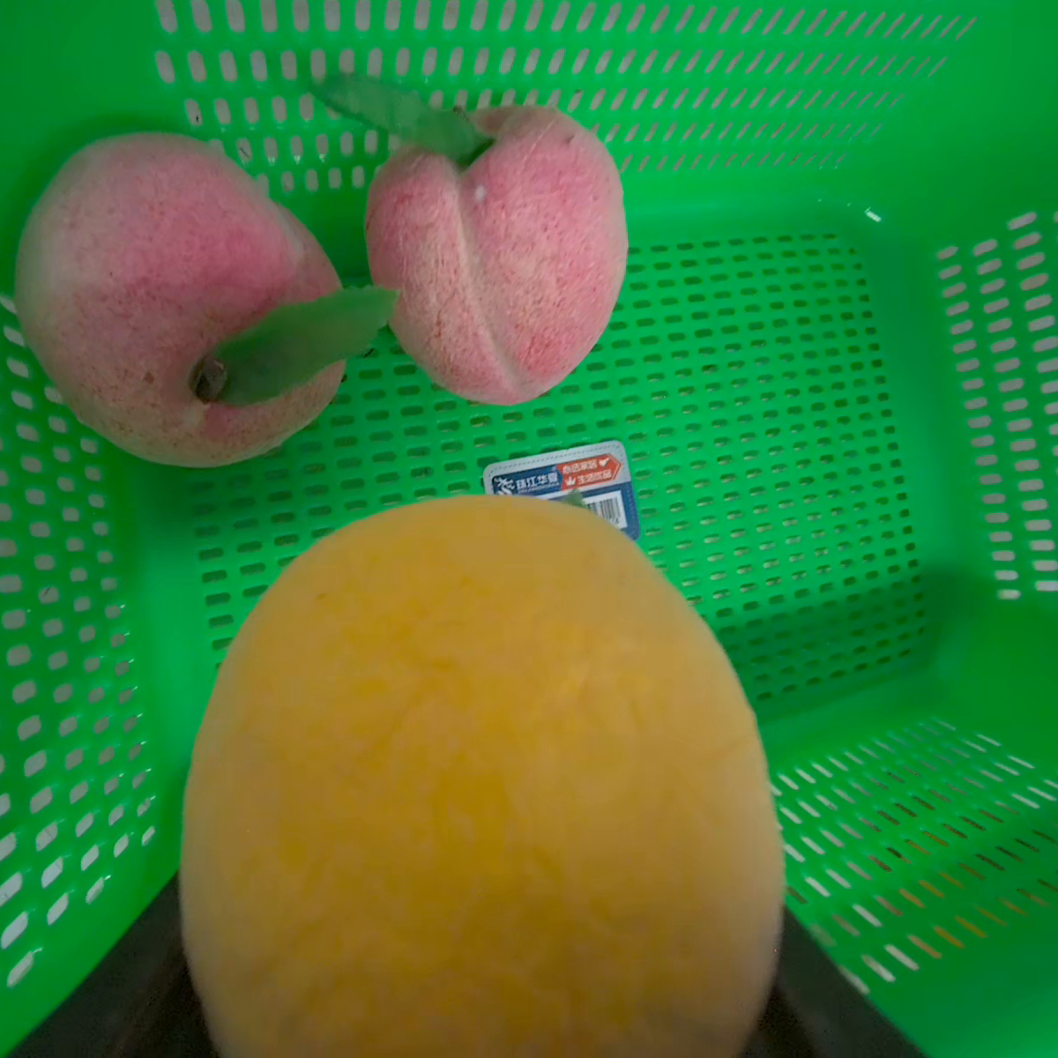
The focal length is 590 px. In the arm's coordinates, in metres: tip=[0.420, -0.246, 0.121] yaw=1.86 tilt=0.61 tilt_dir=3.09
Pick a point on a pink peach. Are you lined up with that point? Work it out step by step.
Pink peach: pixel (162, 251)
Where the gripper would land if lowered straight down: (382, 712)
Error right in the image ≈ -0.052 m
Error up in the image ≈ 0.099 m
Image right, in the arm's axes = (cos(yaw), sin(yaw)) = (cos(1.86), sin(1.86)) = (-0.285, 0.958)
Image up, in the arm's axes = (-sin(yaw), cos(yaw)) = (-0.958, -0.285)
Move = error right · image right + error up · image up = -0.052 · (-0.285, 0.958) + 0.099 · (-0.958, -0.285) = (-0.080, -0.078) m
New position = tip + move = (0.420, -0.246) + (-0.080, -0.078) = (0.340, -0.324) m
Length of the move = √((-0.080)² + (-0.078)²) = 0.112 m
Lined up (within 0.02 m)? 0.112 ≥ 0.02, so no
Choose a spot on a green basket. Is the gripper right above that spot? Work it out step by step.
Green basket: pixel (938, 383)
Where the gripper would land if lowered straight down: (382, 712)
Error right in the image ≈ 0.225 m
Error up in the image ≈ 0.112 m
Image right, in the arm's axes = (cos(yaw), sin(yaw)) = (cos(1.86), sin(1.86)) = (-0.285, 0.958)
Image up, in the arm's axes = (-sin(yaw), cos(yaw)) = (-0.958, -0.285)
Move = error right · image right + error up · image up = 0.225 · (-0.285, 0.958) + 0.112 · (-0.958, -0.285) = (-0.171, 0.184) m
New position = tip + move = (0.420, -0.246) + (-0.171, 0.184) = (0.249, -0.062) m
Length of the move = √((-0.171)² + 0.184²) = 0.251 m
Lined up (within 0.02 m)? 0.251 ≥ 0.02, so no
